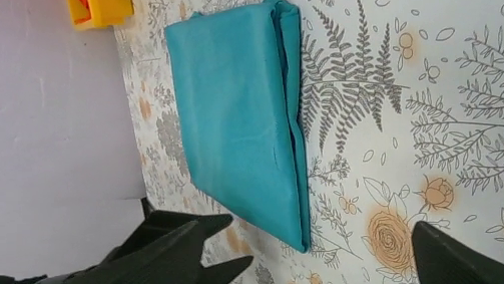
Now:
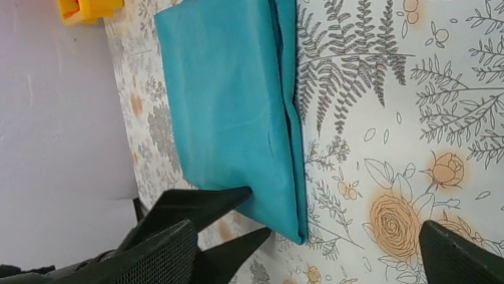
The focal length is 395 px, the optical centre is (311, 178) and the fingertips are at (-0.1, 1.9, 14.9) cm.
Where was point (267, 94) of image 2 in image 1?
[272, 113]
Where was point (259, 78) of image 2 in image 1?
[265, 97]
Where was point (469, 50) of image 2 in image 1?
[458, 87]
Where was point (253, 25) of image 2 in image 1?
[259, 49]
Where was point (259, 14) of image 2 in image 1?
[265, 39]
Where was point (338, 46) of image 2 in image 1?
[339, 72]
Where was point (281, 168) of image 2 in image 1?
[285, 181]
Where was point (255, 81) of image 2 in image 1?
[261, 100]
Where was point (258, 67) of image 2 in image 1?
[264, 87]
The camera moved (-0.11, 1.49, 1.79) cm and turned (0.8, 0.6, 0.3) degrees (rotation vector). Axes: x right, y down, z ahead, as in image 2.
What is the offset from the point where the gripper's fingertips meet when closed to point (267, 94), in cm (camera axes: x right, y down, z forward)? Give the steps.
In image 1: (272, 113)
Lens distortion: small
With the camera's turn undone = (272, 113) rotated by (-0.8, -0.6, -0.3) degrees = (268, 119)
Parallax in y = 119 - 94 = 25 px
Pixels from centre = 119 - 178 = -59 px
Depth = (focal length * move down - pixels from centre * move ahead) / parallax = (395 * 1.49 - (-59) * 1.79) / 25 = (588.55 - (-105.61)) / 25 = 694.16 / 25 = 27.8 cm
Right of the camera = (x - centre x) * depth / focal length = (267 - 311) * 27.8 / 395 = -3.1 cm
Down from the camera = (y - centre y) * depth / focal length = (94 - 178) * 27.8 / 395 = -5.9 cm
From the fingertips = (right, down, depth) - fingertips = (-3.1, -5.9, 27.8) - (-0.1, 1.9, 14.9) = (-3.0, -7.8, 12.9) cm
Is that point where the fingertips would close? no
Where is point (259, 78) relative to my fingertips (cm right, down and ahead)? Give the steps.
In image 1: (265, 97)
Lens distortion: small
With the camera's turn undone = (265, 97) rotated by (-0.8, -0.6, -0.3) degrees = (261, 103)
Parallax in y = 103 - 78 = 25 px
Pixels from centre = 103 - 178 = -75 px
Depth = (focal length * move down - pixels from centre * move ahead) / parallax = (395 * 1.49 - (-75) * 1.79) / 25 = (588.55 - (-134.25)) / 25 = 722.8 / 25 = 28.9 cm
Right of the camera = (x - centre x) * depth / focal length = (259 - 311) * 28.9 / 395 = -3.8 cm
Down from the camera = (y - centre y) * depth / focal length = (78 - 178) * 28.9 / 395 = -7.3 cm
From the fingertips = (right, down, depth) - fingertips = (-3.8, -7.3, 28.9) - (-0.1, 1.9, 14.9) = (-3.7, -9.2, 14.0) cm
Is that point where the fingertips would close? no
